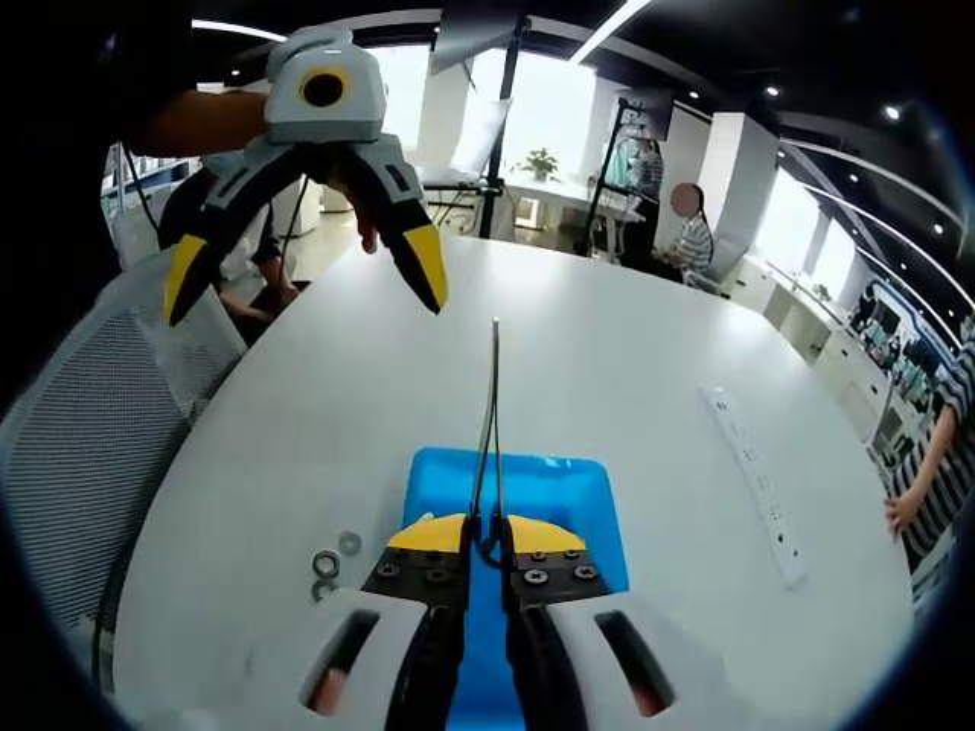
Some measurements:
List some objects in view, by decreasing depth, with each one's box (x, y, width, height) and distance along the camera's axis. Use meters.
green potted plant: [521, 148, 37, 33]; 2.542 m
gray mesh chair: [684, 236, 62, 62]; 1.589 m
blue plastic tray: [402, 448, 227, 281]; 0.206 m
metal nut: [338, 531, 25, 25]; 0.175 m
metal nut: [312, 550, 28, 29]; 0.160 m
metal nut: [311, 579, 26, 24]; 0.147 m
metal nut: [524, 570, 24, 16]; 0.069 m

